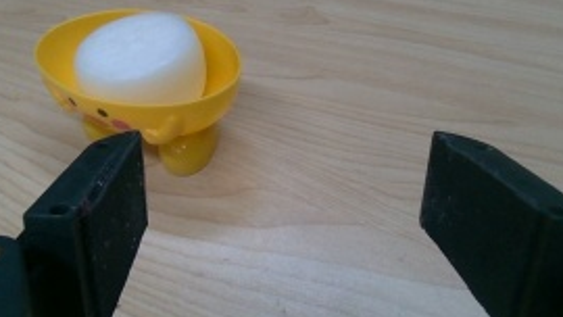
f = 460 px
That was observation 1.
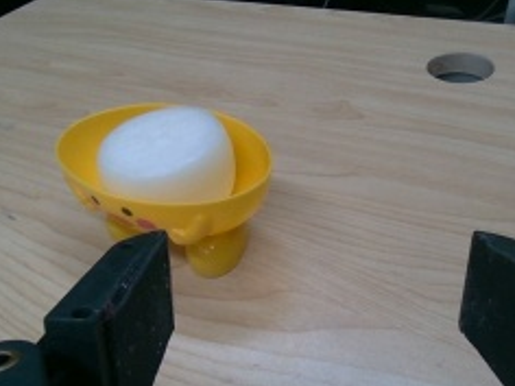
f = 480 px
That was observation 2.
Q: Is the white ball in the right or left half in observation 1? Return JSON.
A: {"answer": "left"}
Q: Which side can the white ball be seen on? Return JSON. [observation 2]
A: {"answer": "left"}
